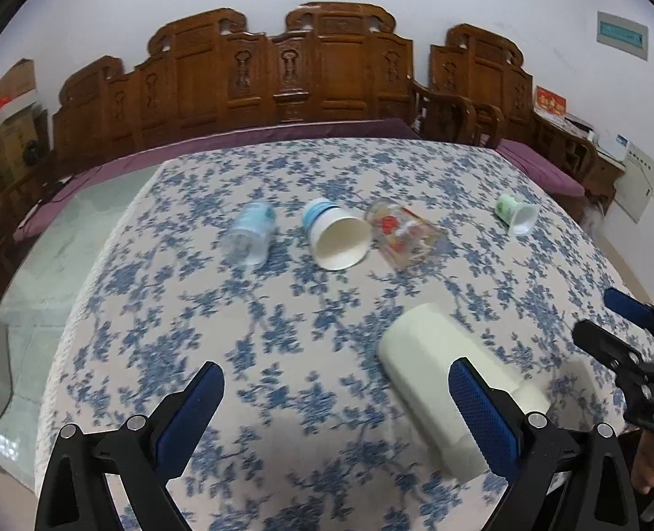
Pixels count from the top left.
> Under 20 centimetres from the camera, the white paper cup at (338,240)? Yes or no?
No.
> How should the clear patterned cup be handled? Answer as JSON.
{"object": "clear patterned cup", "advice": "It is lying on its side and may roll, so grip it gently around the body and lift slowly."}
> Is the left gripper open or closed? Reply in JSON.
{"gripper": "open"}
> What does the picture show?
Dark gripper jaws with blue pads reach over a round table with a blue floral cloth, where several cups and a large white cylindrical container lie or stand, with carved wooden seating behind.
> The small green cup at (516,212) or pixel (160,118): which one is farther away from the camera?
Pixel (160,118).
